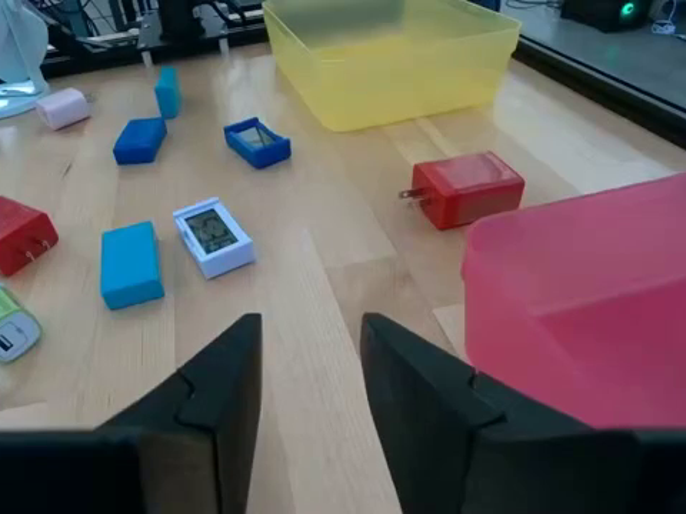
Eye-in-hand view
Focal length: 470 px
> To put a marker next to the red plug adapter located at (5,233) on the side farthest from the block located at (130,273), should it go on the left or right of the red plug adapter located at (5,233) in the photo?
left
> If the image were spun half a turn in its own plane, would the red plug adapter located at (5,233) lie to the right or left of the block located at (130,273)?
right
